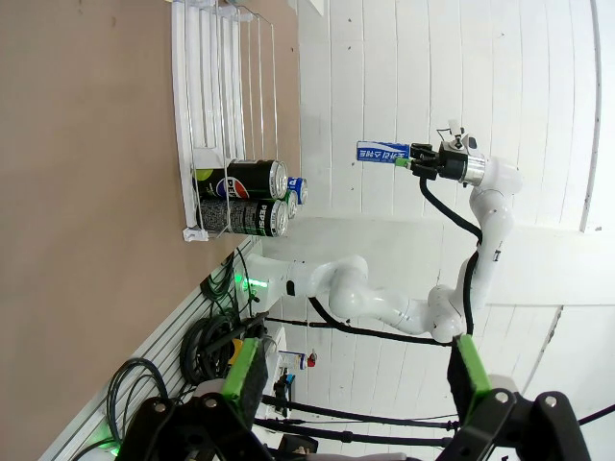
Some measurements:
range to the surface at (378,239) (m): 2.0
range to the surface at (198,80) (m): 0.5
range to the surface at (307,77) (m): 1.8
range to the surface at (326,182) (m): 2.0
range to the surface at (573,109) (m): 1.5
